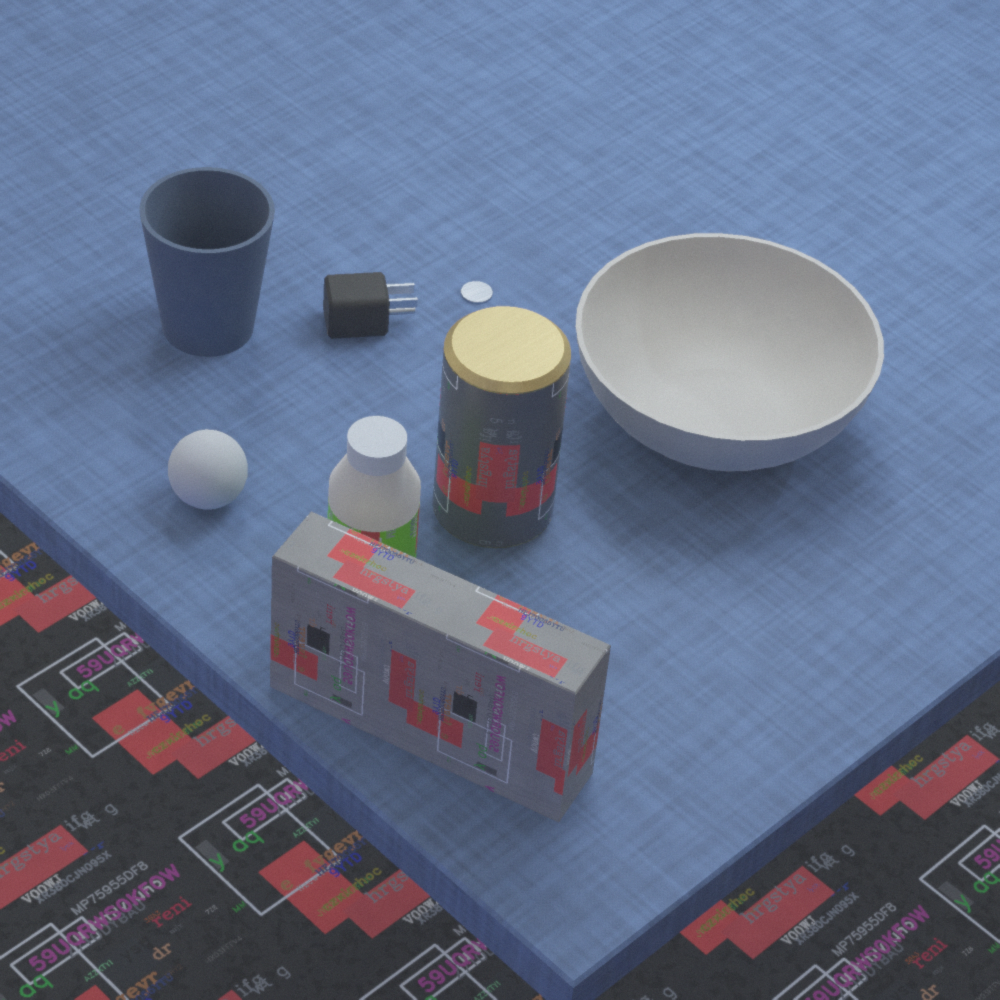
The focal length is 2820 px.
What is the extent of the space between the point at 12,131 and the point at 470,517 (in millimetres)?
443

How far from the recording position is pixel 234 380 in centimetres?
159.8

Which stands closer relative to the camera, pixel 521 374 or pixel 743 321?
pixel 521 374

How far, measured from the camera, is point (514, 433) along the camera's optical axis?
145.4 cm

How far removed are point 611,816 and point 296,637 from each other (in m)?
0.179

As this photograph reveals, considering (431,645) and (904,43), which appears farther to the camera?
(904,43)

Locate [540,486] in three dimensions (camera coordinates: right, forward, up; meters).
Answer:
(0.021, 1.493, 0.007)

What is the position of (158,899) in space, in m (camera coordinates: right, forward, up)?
(-0.284, 2.344, -0.332)

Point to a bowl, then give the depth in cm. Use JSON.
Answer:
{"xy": [727, 349], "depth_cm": 163.4}

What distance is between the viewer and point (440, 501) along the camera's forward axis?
151.3 cm

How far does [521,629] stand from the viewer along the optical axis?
1347 mm

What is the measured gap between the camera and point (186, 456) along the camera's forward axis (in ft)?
4.915

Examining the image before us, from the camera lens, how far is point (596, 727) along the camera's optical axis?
138.2 cm

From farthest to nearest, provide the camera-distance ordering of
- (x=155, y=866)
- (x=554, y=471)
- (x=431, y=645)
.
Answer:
(x=155, y=866)
(x=554, y=471)
(x=431, y=645)

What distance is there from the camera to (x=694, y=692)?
1.456m

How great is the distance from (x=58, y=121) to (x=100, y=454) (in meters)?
0.298

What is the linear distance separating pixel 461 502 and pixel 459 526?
0.018 metres

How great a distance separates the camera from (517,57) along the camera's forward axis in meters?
1.833

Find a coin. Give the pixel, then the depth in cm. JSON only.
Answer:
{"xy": [476, 292], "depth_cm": 166.3}
